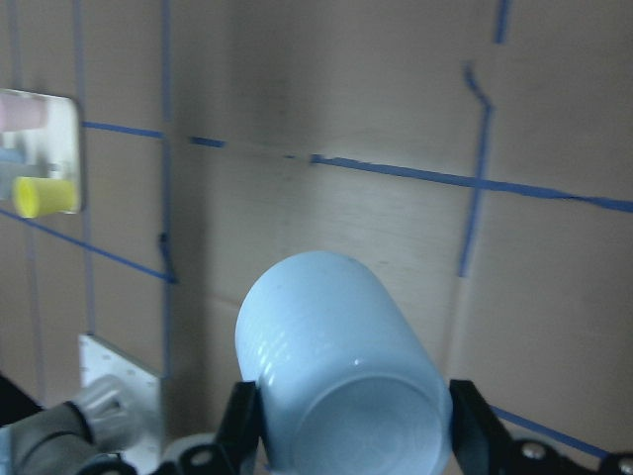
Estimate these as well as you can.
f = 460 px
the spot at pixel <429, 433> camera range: 13.3 cm.
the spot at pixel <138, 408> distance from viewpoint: 86.3 cm.
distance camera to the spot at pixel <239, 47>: 61.4 cm.
